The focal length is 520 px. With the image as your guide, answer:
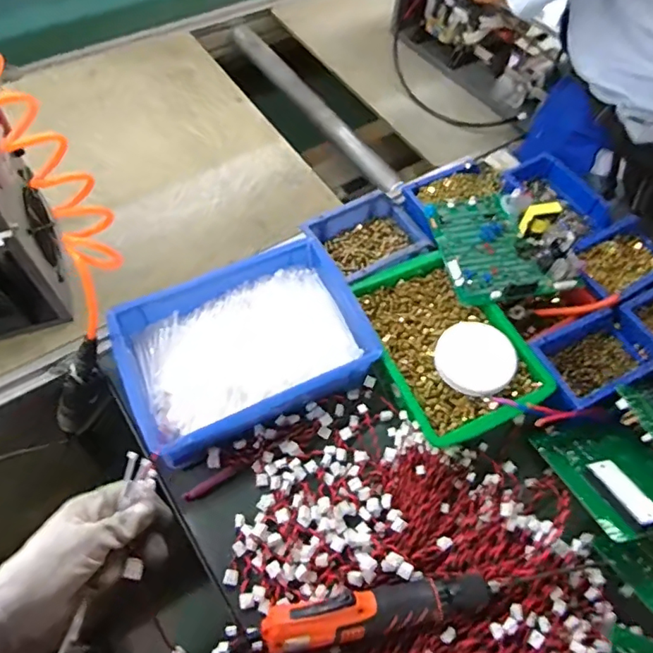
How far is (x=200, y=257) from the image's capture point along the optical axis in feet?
2.682

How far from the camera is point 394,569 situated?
551mm

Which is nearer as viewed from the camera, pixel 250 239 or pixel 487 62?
pixel 250 239

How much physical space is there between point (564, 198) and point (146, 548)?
0.784m

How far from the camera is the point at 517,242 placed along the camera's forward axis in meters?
0.730

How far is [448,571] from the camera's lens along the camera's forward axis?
570 mm

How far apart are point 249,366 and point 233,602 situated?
10.45 inches

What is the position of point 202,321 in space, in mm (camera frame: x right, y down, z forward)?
(-164, -6, 691)

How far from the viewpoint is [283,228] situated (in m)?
0.856

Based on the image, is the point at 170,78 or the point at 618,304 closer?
the point at 618,304

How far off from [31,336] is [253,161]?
0.463 m

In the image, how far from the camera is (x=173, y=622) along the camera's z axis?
1.126 m

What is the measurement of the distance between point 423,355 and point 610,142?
1.487 ft

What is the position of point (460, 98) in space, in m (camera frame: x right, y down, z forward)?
(0.290, -0.494, 1.130)

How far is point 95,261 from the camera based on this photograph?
0.593 metres

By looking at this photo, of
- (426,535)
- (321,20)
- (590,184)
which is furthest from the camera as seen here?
(321,20)

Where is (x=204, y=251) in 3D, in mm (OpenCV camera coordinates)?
(-192, -119, 823)

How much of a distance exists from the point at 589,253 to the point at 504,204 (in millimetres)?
138

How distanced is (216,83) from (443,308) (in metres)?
0.663

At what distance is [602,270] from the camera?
2.411 ft

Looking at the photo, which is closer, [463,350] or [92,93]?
[463,350]

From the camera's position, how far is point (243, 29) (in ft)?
3.832

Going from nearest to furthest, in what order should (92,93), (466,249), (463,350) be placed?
(463,350) → (466,249) → (92,93)
